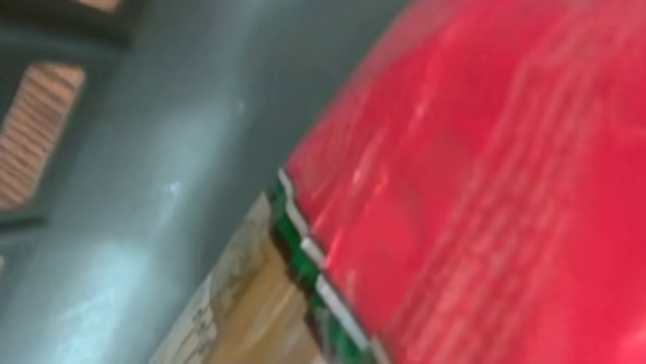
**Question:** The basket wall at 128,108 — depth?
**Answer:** 11 cm.

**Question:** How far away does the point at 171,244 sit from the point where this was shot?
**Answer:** 13 cm.

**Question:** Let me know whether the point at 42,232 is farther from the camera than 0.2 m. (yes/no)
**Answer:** No.

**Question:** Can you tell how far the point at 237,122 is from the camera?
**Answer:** 12 cm.

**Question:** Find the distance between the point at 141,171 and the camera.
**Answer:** 12 cm.

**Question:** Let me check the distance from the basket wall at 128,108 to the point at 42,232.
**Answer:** 3 cm.

